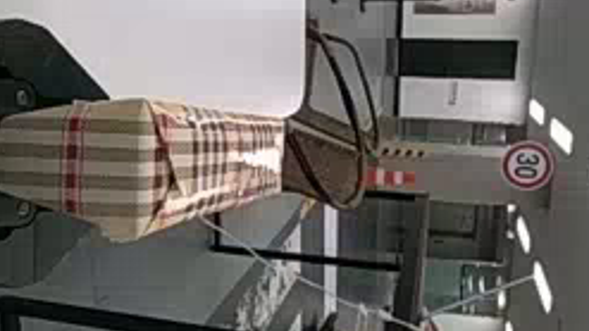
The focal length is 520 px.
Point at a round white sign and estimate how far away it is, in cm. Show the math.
Position in the image: (530, 160)
Edge pixels: (517, 187), (540, 142)
Span in the image = √((540 - 517)² + (187 - 142)²) = 51 px
Actual span ≈ 45.7 cm
Depth = focal length · actual span / span in the image = 520 · 45.7 / 51 = 466.0 cm
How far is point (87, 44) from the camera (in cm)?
28.6
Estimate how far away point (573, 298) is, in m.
6.257
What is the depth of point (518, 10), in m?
10.003
